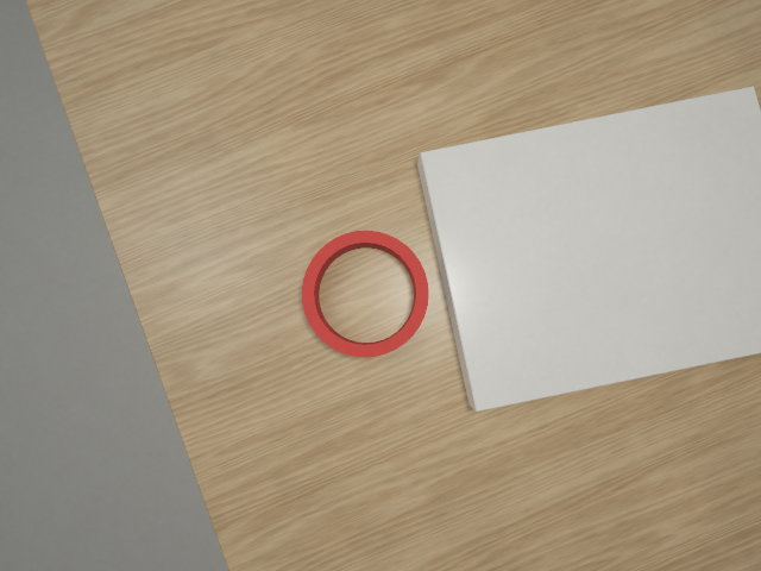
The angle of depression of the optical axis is 86°.
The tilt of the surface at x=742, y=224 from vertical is 90°.
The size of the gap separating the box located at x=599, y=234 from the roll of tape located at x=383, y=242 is 1.5 centimeters.
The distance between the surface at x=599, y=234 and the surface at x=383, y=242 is 16.1 centimeters.
